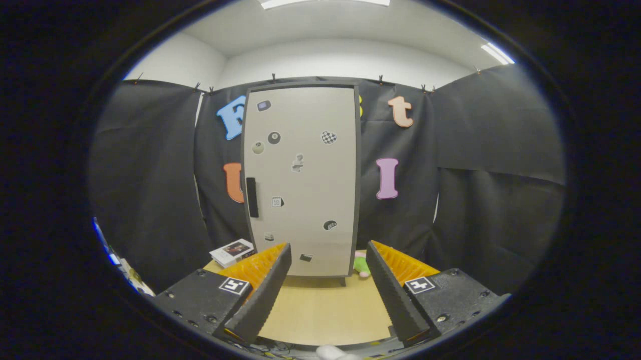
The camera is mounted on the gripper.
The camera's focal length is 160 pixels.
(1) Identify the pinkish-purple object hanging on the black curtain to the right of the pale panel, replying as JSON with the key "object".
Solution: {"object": "letter I"}
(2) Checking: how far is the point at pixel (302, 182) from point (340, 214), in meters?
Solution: 0.185 metres.
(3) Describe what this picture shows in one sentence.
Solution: A fisheye view from a gripper with two dark and orange fingers shows a pale, sticker-dotted door panel standing on a light wooden surface, with black curtains and colourful letters behind it.
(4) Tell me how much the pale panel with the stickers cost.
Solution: I can't tell its price from the photo.
